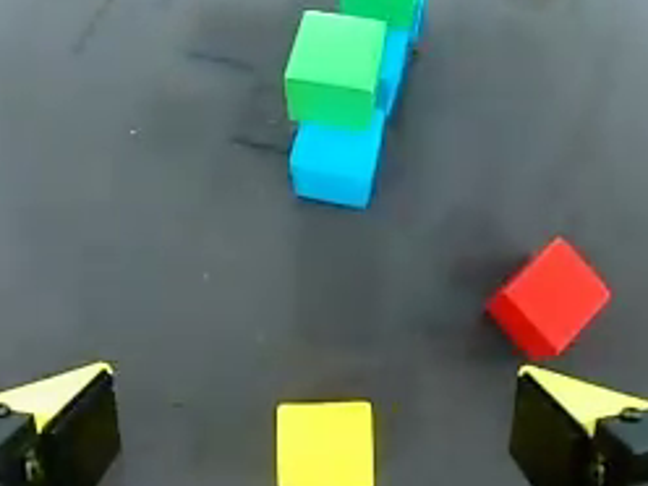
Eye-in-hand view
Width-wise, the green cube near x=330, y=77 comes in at 29 millimeters.
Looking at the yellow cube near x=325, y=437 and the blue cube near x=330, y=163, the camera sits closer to the yellow cube.
